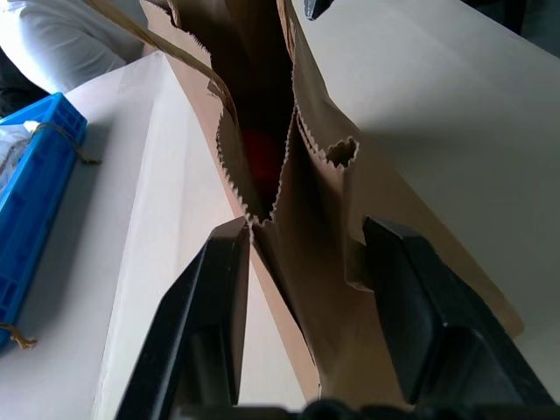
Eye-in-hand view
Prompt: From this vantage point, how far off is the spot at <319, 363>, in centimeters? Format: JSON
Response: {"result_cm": 9.3}

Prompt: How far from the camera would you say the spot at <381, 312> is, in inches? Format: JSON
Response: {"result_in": 3.3}

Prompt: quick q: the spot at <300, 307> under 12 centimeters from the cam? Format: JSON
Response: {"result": true}

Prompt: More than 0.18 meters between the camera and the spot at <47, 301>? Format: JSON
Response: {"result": true}

